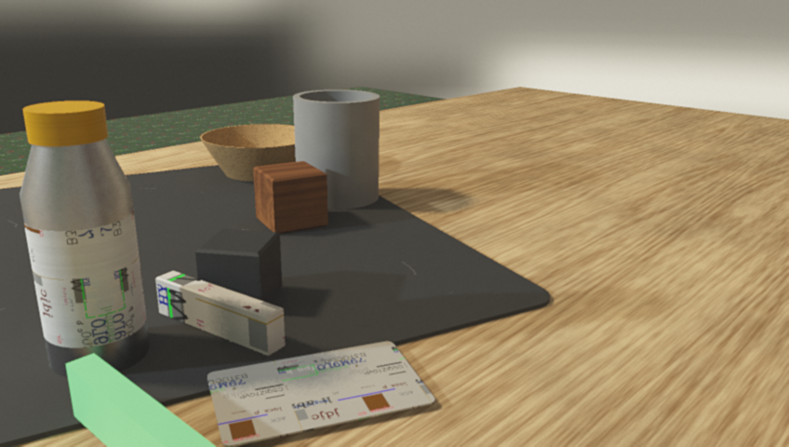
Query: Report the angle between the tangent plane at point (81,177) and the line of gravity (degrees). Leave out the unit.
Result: 20
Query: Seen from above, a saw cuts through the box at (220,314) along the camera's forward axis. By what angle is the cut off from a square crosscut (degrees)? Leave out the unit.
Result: 34
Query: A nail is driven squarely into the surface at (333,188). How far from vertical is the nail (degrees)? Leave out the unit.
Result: 89
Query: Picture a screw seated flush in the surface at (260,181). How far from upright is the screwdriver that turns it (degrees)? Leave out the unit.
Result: 90
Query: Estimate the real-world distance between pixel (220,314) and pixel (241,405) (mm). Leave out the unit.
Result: 61
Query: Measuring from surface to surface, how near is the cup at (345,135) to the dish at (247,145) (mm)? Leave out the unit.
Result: 23
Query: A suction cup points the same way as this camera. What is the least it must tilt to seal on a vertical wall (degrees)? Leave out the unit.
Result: 19
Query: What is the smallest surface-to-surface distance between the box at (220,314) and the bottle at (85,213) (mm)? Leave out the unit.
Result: 20
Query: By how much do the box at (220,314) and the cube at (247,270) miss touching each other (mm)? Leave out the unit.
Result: 4
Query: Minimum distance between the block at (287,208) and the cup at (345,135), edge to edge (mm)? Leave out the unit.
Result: 11
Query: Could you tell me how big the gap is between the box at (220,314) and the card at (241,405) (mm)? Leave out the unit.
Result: 5
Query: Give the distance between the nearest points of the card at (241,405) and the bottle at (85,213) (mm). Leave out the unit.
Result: 36
